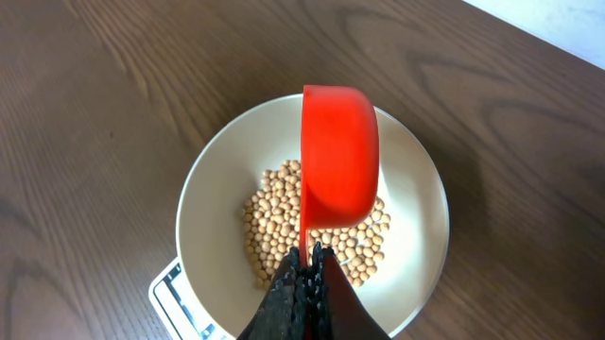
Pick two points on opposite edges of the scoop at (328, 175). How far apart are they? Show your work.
True span ≈ 2.4 cm
Edge pixels: (301, 175), (377, 176)
Span in the image = √((377 - 301)² + (176 - 175)²) = 76 px
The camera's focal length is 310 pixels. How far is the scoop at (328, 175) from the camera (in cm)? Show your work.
Depth = focal length · true span / span in the image = 310 · 2.4 / 76 = 9.8 cm
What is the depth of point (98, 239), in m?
0.315
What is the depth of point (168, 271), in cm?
27.5
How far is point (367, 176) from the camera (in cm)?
9.6
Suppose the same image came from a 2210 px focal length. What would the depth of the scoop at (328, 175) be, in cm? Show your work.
Depth = focal length · true span / span in the image = 2210 · 2.4 / 76 = 69.8 cm
